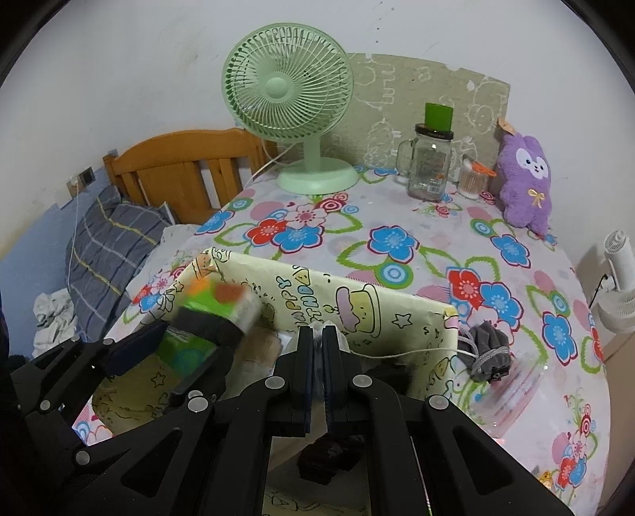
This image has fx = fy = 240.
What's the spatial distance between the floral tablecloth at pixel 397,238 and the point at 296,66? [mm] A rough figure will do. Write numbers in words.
Two hundred ninety-five millimetres
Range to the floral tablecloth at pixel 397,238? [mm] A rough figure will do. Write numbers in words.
Three hundred thirty-nine millimetres
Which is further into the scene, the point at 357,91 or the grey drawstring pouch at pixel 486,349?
The point at 357,91
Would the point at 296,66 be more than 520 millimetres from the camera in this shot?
No
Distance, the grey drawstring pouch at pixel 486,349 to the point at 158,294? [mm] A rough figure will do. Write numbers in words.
Three hundred ninety-two millimetres
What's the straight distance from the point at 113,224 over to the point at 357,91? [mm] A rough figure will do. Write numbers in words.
Nine hundred fifty-four millimetres
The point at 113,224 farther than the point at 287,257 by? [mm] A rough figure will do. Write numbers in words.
Three hundred seventy-eight millimetres
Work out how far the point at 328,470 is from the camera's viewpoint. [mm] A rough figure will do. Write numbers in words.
One hundred fifteen millimetres
